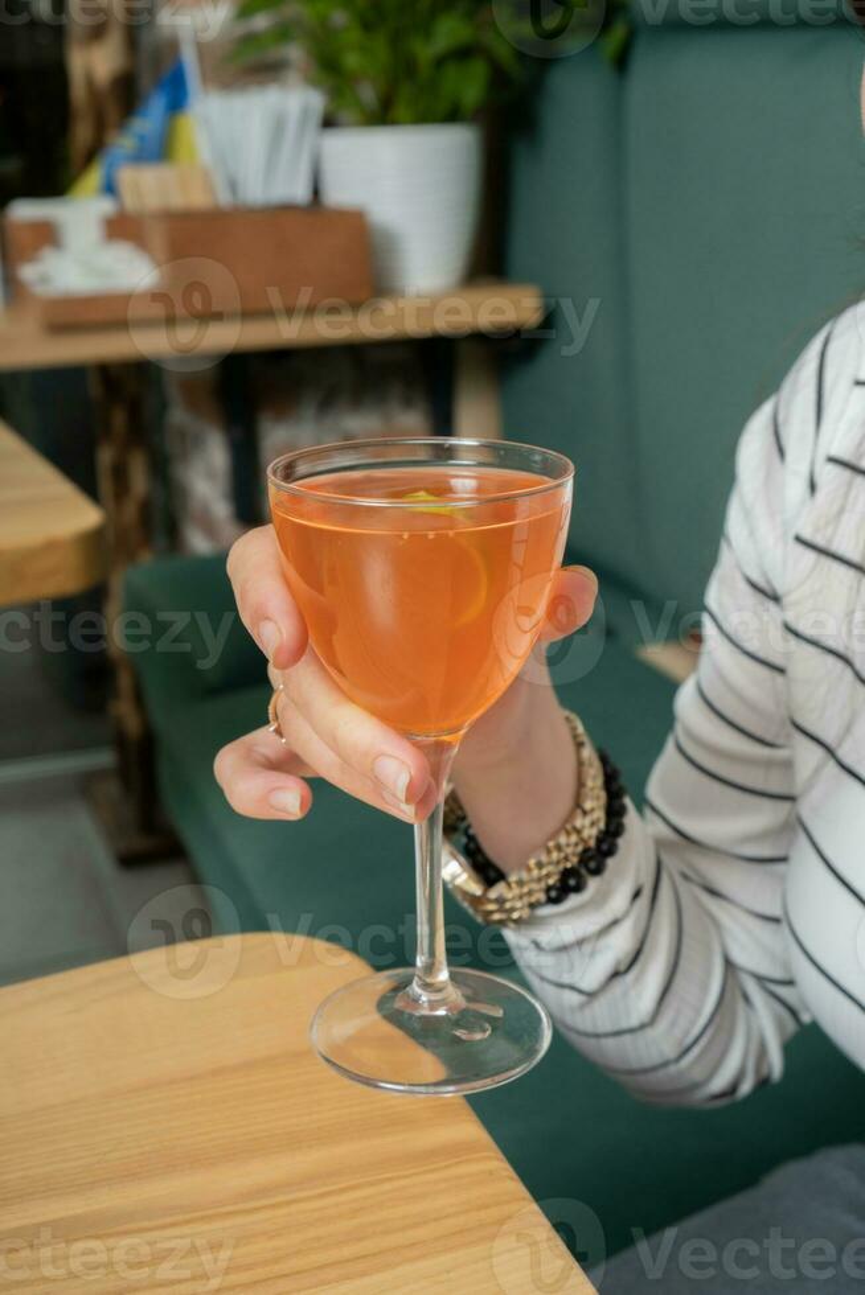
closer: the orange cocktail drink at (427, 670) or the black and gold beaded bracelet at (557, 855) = orange cocktail drink
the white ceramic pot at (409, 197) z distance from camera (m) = 1.603
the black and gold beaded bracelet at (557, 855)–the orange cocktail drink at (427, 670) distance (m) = 0.162
